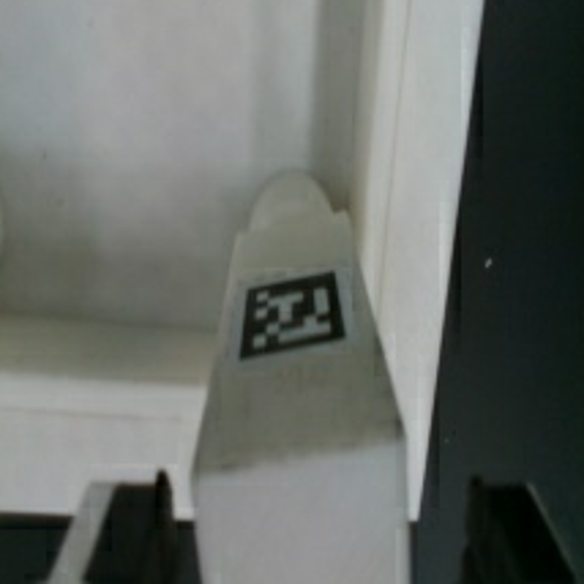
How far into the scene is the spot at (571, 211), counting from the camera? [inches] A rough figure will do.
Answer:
~6 inches
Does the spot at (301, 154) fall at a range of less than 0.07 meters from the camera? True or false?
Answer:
False
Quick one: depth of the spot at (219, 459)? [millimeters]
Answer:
~64 millimeters
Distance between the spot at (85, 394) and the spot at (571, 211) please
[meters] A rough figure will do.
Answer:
~0.17 meters
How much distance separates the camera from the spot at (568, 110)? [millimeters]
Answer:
~153 millimeters
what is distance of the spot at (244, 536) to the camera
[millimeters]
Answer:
~65 millimeters
